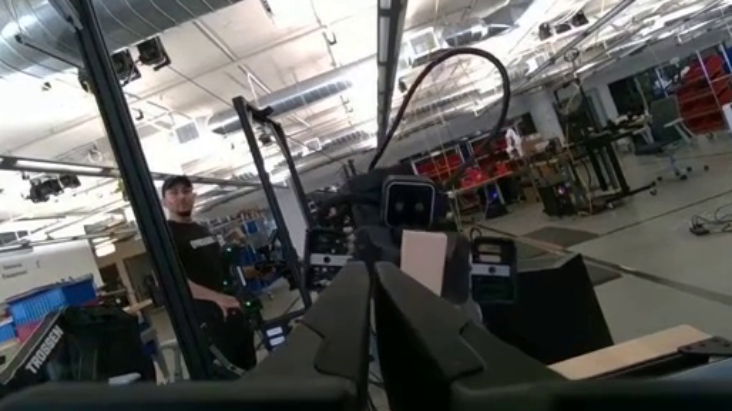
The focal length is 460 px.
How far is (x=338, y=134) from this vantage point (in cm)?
530.5

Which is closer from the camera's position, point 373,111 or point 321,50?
point 321,50

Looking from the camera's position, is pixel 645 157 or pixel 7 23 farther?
pixel 645 157

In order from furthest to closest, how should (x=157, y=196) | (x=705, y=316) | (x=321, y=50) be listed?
(x=321, y=50) > (x=705, y=316) > (x=157, y=196)

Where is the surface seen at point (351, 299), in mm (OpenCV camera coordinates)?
(-3, 17, 83)

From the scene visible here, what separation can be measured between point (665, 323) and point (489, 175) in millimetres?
3254

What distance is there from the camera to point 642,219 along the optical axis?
4.964 m

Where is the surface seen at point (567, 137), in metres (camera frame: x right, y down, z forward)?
(2.392, -0.818, 5.654)

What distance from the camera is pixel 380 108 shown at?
5.208m

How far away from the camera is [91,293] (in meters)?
3.791

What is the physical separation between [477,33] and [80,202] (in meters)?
4.945

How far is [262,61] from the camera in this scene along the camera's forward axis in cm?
428.8

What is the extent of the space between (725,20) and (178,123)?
247.83 inches

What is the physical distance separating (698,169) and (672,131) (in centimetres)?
67.9

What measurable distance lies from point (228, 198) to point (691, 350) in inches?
198.43

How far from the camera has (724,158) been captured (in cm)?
564.3

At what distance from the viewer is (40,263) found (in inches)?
195.83

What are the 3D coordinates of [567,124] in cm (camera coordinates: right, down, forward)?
(239.2, -97.1, 565.0)

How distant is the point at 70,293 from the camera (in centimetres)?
359.6

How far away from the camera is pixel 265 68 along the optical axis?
4480mm

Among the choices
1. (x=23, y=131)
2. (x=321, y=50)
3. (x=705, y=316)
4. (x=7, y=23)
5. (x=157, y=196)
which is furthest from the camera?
(x=321, y=50)

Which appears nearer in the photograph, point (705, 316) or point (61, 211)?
point (705, 316)

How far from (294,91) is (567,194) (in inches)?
136.18
